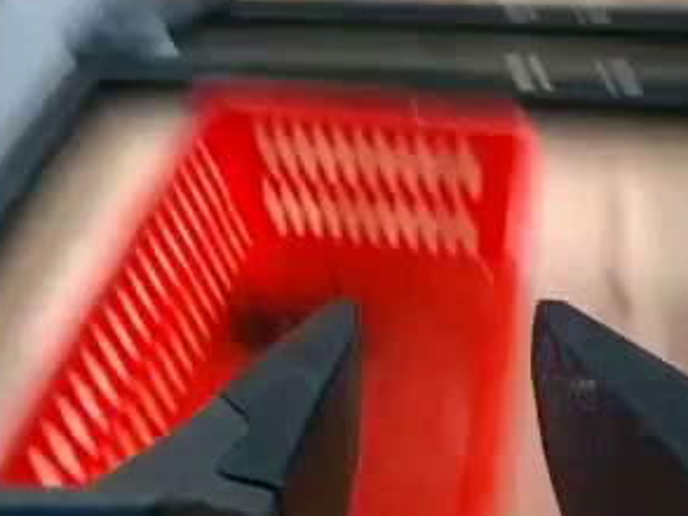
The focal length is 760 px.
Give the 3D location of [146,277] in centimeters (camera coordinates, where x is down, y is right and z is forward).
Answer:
(0.5, -5.8, 22.8)

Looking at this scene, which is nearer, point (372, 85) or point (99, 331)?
point (99, 331)

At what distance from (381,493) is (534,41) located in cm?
22.4

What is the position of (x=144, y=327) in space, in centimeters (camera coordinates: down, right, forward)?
(2.0, -5.8, 22.8)

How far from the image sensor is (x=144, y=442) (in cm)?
22.7

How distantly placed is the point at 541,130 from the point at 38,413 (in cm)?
22.2

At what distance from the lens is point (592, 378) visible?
81 millimetres

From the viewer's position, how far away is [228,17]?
38.2 cm

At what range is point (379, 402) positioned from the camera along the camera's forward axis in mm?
239

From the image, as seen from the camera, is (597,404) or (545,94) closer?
(597,404)

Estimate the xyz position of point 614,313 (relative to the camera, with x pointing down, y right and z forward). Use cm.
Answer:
(1.8, 9.1, 25.3)

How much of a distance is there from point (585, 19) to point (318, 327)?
0.981 ft

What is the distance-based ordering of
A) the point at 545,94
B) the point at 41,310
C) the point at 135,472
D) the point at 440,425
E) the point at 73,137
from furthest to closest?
the point at 73,137
the point at 545,94
the point at 41,310
the point at 440,425
the point at 135,472

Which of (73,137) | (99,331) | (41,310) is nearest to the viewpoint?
(99,331)

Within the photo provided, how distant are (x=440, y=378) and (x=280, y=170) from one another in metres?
0.095

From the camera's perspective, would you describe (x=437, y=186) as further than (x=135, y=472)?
Yes

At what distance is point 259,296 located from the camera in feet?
0.889

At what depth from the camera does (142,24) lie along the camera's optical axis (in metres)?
0.364

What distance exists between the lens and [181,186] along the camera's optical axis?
0.246 meters

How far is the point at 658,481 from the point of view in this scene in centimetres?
6.8

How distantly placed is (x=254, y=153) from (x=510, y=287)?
11.5 centimetres

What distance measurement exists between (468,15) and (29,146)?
207 mm

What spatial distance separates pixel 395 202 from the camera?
0.267 m
